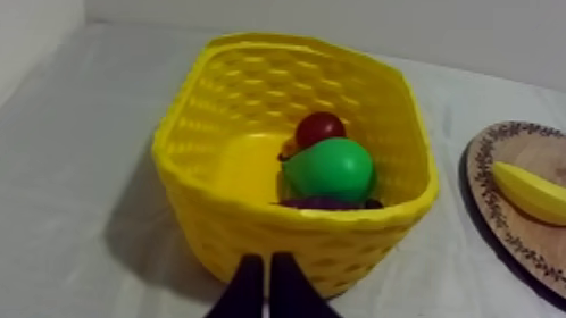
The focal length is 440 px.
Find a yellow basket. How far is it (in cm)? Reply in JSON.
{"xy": [266, 77], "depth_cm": 41.6}
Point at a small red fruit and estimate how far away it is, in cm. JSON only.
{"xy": [322, 120], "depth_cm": 40.6}
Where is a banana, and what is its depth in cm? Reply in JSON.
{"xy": [560, 206], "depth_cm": 35.7}
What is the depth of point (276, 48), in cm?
40.3
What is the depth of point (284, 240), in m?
0.24
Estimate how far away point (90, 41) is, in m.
0.61
